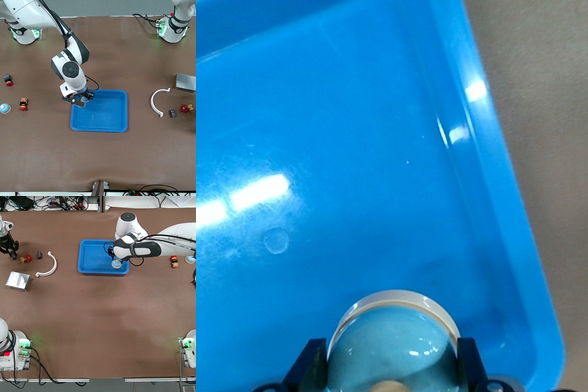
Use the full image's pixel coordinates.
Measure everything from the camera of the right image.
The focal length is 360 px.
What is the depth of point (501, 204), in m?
0.177
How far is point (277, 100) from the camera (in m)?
0.199
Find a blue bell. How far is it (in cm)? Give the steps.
Position in the image: (393, 364)
Edge pixels: (328, 374), (454, 358)
Apparent size = sqrt((454 - 328)**2 + (374 - 358)**2) = 127 px
True size ~ 5.2 cm
Depth = focal length * true size / apparent size = 360 * 5.2 / 127 = 14.7 cm
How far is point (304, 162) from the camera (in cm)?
20.4
